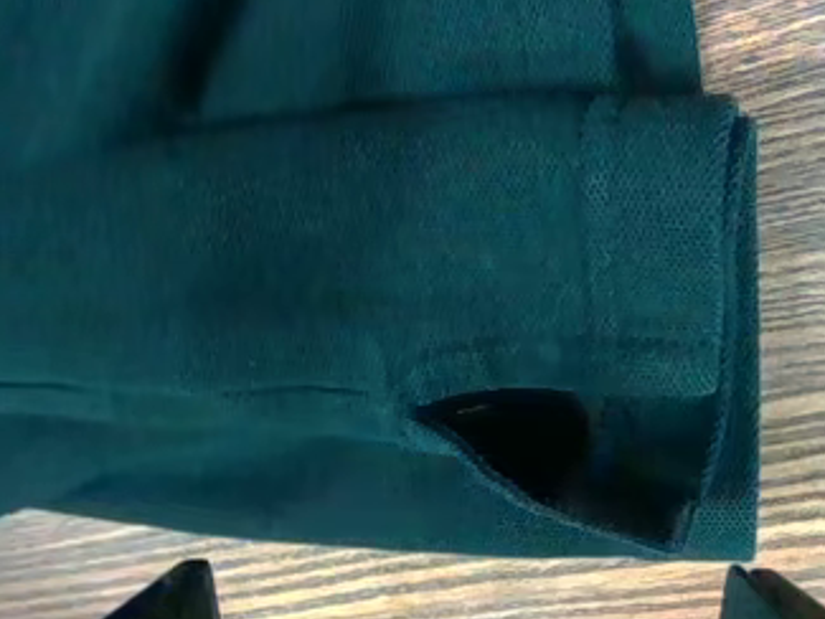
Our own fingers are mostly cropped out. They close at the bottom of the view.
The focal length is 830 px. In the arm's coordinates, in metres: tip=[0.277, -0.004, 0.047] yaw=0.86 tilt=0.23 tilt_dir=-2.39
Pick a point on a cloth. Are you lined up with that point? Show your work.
Cloth: at (224, 229)
Spot straight below the gripper: (555, 407)
Error right in the picture ≈ -0.058 m
Error up in the picture ≈ 0.025 m
Picture right, in the arm's axes = (cos(yaw), sin(yaw)) = (cos(0.86), sin(0.86)) = (0.652, 0.758)
Picture up, in the arm's axes = (-sin(yaw), cos(yaw)) = (-0.758, 0.652)
Move = error right × picture right + error up × picture up = -0.058 × (0.652, 0.758) + 0.025 × (-0.758, 0.652) = (-0.057, -0.028) m
Target = tip + move = (0.277, -0.004) + (-0.057, -0.028) = (0.220, -0.032) m
Length of the move = √((-0.057)² + (-0.028)²) = 0.064 m
Lined up (within 0.02 m)? 0.064 ≥ 0.02, so no
